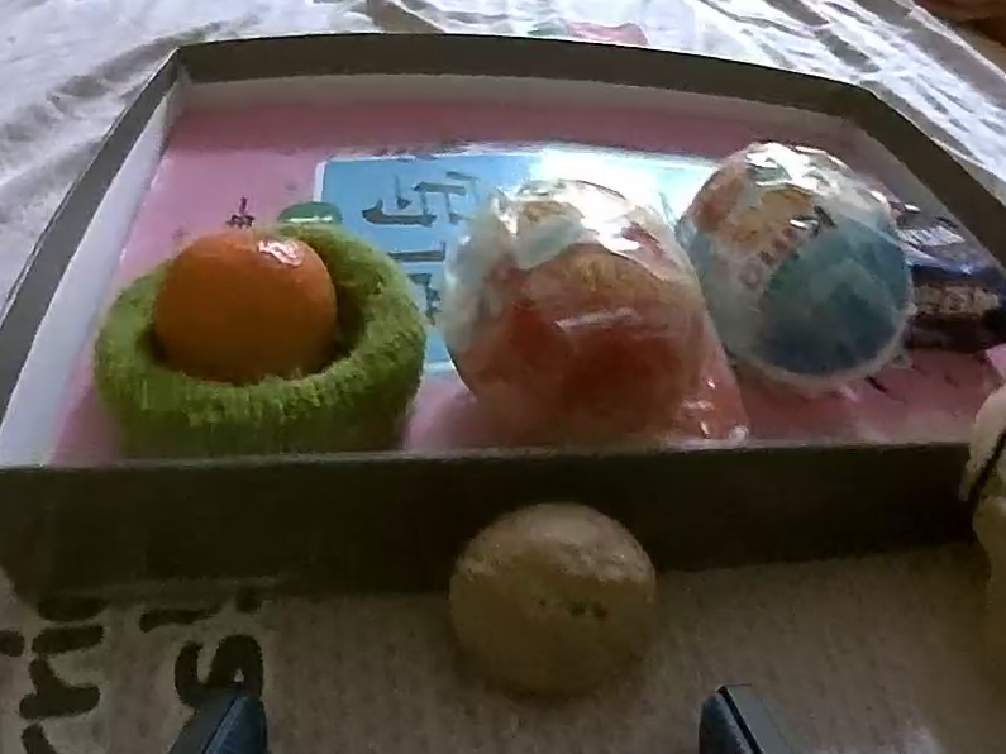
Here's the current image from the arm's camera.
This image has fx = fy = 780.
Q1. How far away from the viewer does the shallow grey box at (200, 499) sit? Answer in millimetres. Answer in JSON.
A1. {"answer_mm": 121}

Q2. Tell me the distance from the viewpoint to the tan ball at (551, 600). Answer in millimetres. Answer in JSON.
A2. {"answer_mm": 117}

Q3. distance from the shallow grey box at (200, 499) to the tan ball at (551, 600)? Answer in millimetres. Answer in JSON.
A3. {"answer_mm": 58}

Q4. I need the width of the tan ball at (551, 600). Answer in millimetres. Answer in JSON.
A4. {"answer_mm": 33}

